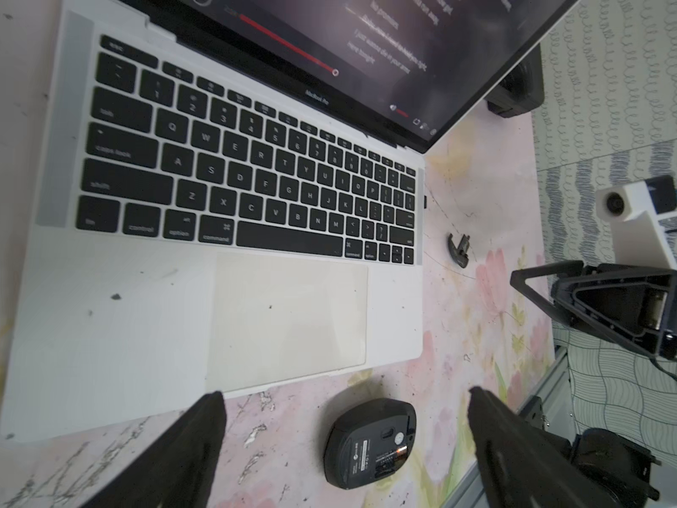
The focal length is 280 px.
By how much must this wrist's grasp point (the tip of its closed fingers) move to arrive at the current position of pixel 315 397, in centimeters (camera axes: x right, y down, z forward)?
(-2.2, 6.4, 14.6)

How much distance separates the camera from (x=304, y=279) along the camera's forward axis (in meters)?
0.228

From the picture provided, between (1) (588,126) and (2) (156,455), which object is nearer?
(2) (156,455)

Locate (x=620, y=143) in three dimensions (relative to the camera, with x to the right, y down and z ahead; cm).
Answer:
(55.5, -20.3, 54.0)

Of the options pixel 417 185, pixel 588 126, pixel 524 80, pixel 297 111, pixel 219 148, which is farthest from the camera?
pixel 588 126

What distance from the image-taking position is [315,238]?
236 millimetres

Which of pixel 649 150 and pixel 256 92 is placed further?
pixel 649 150

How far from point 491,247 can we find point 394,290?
247mm

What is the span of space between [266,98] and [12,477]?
0.240 m

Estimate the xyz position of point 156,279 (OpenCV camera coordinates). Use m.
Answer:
(-0.105, 0.014, 0.169)

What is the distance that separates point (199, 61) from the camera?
184 millimetres

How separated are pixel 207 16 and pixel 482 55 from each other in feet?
0.711

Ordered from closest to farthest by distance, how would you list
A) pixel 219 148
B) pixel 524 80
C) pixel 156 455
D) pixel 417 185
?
pixel 156 455 < pixel 219 148 < pixel 417 185 < pixel 524 80

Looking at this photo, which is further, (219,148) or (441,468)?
(441,468)

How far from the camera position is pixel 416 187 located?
1.048 feet

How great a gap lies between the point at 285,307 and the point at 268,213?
0.068 meters

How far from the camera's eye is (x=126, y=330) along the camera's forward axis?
160 mm

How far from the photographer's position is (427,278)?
34.1 cm

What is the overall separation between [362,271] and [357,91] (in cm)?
14.8

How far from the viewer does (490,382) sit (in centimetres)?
42.7

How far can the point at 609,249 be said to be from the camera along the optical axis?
1.878ft

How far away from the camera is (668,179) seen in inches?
9.45

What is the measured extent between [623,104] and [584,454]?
1.925 ft

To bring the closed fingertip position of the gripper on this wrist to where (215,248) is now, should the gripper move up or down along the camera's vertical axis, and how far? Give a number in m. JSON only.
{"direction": "up", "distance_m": 0.052}

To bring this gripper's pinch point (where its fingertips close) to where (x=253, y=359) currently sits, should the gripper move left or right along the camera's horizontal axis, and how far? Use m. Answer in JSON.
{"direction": "left", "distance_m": 0.062}

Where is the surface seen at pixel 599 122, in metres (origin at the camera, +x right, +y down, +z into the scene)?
(0.532, -0.250, 0.558)

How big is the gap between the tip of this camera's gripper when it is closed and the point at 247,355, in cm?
12.3
